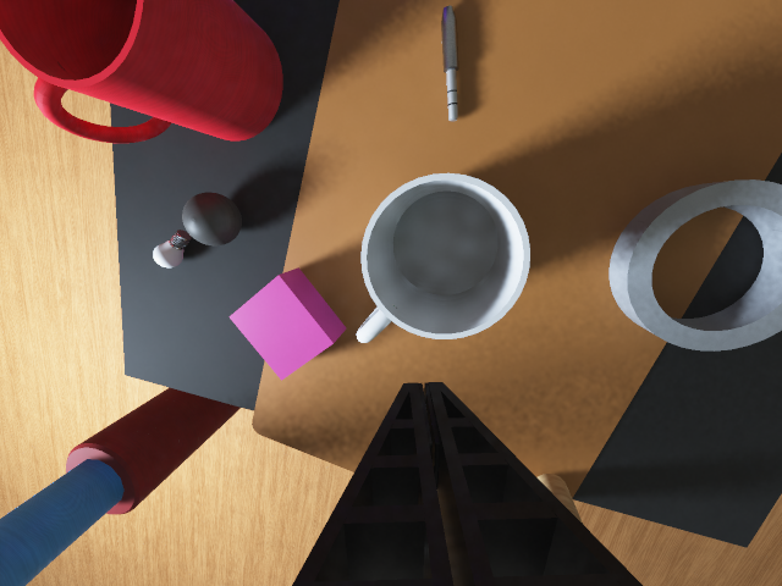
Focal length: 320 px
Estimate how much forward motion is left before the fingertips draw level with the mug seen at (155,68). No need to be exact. Approx. 10 centimetres
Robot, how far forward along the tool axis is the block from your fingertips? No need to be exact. Approx. 14 centimetres
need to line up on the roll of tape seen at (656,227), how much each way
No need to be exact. 15 centimetres right / 3 centimetres up
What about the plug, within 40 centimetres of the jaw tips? Yes
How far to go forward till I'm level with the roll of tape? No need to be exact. Approx. 11 centimetres
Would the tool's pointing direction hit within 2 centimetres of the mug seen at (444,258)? No
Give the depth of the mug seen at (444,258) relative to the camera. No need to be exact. Approx. 24 centimetres
